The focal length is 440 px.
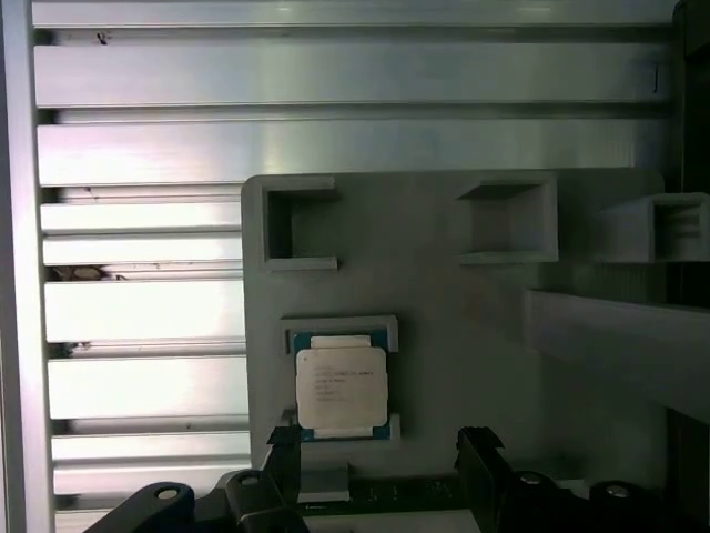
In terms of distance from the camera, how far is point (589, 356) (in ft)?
0.547

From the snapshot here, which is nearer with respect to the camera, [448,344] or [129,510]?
[129,510]

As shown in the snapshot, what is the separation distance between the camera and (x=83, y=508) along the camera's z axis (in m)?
0.229

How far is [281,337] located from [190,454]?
8.5 cm

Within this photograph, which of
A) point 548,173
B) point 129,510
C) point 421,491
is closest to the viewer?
point 129,510

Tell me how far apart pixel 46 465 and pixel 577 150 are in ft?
1.054

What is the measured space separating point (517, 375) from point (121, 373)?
20.4 cm

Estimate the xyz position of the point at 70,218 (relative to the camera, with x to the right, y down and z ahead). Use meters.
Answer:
(-0.145, -0.027, 0.222)

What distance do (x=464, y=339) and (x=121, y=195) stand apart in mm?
190

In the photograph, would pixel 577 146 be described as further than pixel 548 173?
Yes

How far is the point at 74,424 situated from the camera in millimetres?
227

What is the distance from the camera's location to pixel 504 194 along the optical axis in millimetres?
206

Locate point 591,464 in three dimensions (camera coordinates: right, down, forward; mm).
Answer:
(124, 101, 228)

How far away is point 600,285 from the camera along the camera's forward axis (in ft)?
0.737

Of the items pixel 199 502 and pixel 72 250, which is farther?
pixel 72 250

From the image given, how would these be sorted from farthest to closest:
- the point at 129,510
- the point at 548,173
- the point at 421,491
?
the point at 421,491 > the point at 548,173 > the point at 129,510

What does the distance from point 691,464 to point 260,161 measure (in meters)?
0.268

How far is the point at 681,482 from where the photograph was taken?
0.223 m

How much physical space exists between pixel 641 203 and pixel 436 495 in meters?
0.163

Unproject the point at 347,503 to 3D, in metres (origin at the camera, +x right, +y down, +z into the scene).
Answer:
(-0.003, 0.109, 0.205)

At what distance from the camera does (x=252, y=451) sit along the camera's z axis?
224mm

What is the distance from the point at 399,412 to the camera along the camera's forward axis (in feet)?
0.733

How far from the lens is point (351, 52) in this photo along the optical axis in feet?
0.731
